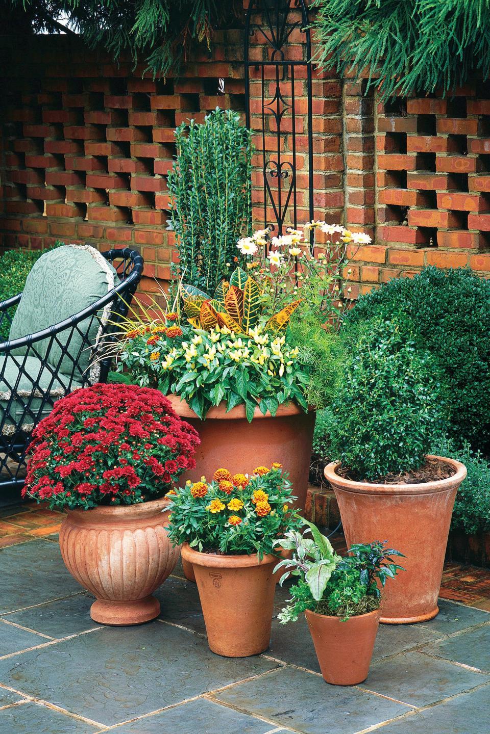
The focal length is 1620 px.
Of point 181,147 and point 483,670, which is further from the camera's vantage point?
point 181,147

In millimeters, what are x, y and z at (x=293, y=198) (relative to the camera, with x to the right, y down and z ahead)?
(261, -903, 8689)

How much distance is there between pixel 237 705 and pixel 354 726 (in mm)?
418

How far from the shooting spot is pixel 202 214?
338 inches

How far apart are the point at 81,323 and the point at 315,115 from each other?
1.66 m

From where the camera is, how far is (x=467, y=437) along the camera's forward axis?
7162 mm

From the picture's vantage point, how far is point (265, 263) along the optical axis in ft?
26.0

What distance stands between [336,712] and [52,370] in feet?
11.2

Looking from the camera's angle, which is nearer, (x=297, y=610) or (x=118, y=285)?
(x=297, y=610)

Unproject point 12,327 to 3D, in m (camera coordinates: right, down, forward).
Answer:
(-1.30, -0.22, 9.07)

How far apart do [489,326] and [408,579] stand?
1.36 m

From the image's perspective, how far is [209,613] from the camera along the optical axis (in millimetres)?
5604

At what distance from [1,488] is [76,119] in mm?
4482

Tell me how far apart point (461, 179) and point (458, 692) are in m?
3.46

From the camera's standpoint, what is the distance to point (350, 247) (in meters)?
8.61

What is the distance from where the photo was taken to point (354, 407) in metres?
5.89

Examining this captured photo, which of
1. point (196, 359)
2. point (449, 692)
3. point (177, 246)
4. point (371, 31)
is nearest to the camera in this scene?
point (449, 692)

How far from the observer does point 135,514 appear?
19.3ft

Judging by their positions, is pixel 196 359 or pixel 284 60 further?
pixel 284 60

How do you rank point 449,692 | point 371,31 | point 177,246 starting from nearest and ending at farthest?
1. point 449,692
2. point 371,31
3. point 177,246

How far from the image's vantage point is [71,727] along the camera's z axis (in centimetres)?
486

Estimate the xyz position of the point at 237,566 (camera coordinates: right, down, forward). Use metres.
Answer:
(-0.02, 0.66, 5.40)

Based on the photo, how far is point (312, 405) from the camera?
6504 mm
